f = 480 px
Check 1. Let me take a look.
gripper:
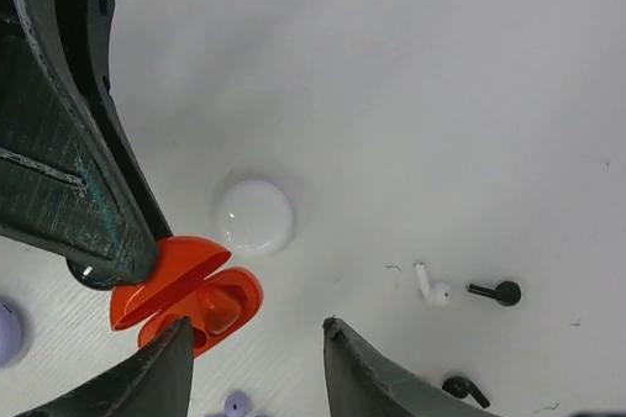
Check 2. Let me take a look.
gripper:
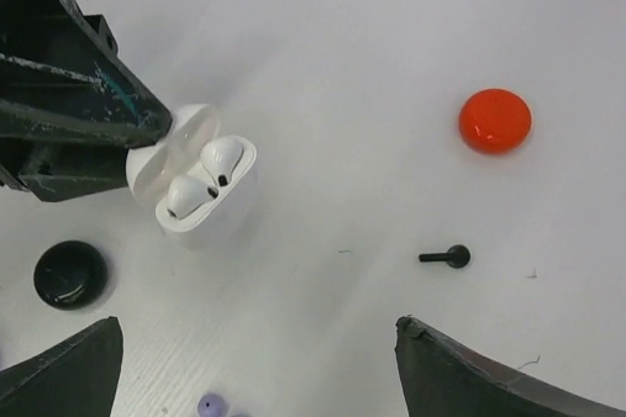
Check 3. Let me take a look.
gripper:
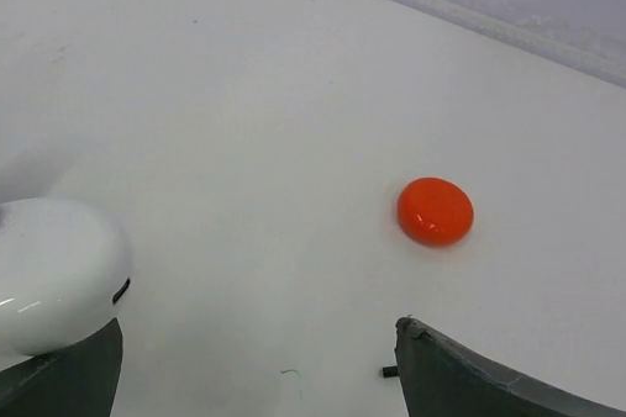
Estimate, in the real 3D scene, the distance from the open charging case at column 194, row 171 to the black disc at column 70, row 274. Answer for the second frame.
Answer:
17.7 cm.
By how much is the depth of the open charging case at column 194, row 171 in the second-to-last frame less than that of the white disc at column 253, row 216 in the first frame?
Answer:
12.4 cm.
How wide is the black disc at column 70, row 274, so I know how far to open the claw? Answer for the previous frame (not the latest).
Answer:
4.9 cm.
